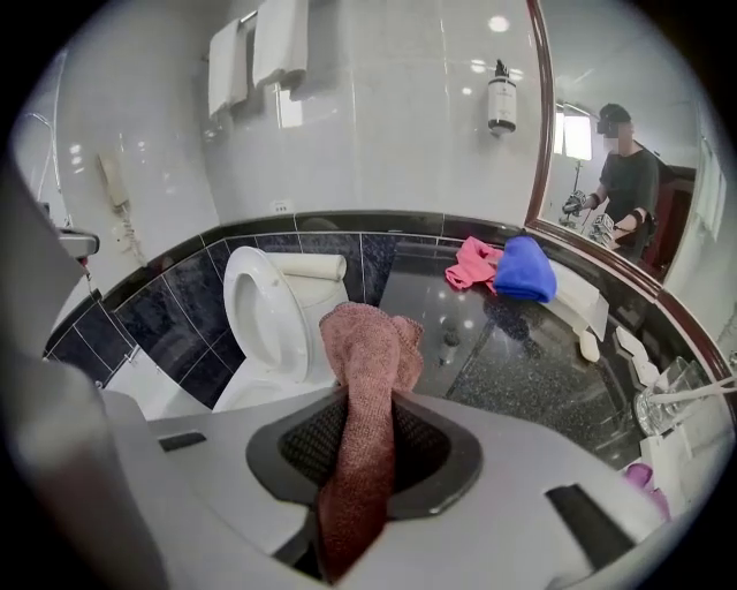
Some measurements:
Estimate the real-world distance between the spot at pixel (409, 413) and the spot at pixel (476, 310). Answer: 23.7 centimetres
Guess how far the spot at pixel (409, 413) is from the lens. Answer: 7.4 centimetres
Please give distance of the spot at pixel (426, 143) from the spot at pixel (435, 286). Answer: 35.2 centimetres
What's the distance from my viewpoint to the spot at pixel (476, 310)? Answer: 25.3 centimetres
